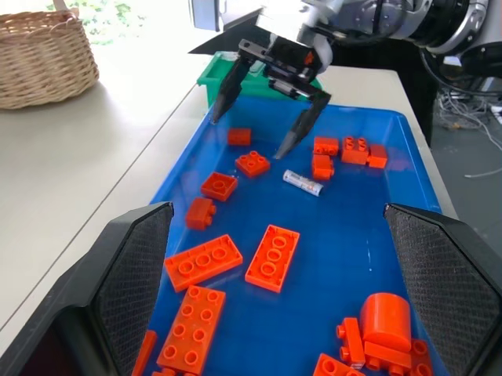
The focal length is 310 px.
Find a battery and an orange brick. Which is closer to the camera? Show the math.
Battery: at (295, 179), depth ≈ 33.7 cm
Orange brick: at (183, 352), depth ≈ 20.4 cm
Comparison: 20.4 < 33.7
Closer: orange brick
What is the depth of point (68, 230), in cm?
30.0
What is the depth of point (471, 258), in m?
0.064
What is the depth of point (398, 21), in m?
0.282
